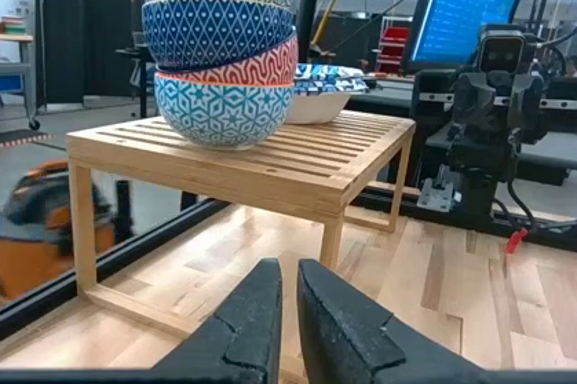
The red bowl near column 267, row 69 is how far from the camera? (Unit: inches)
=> about 12.8 in
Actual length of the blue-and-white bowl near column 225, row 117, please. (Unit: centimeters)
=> about 9.9 cm
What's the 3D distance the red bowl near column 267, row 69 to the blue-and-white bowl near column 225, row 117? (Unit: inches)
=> about 1.8 in
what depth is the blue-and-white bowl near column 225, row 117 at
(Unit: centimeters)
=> about 32.8 cm
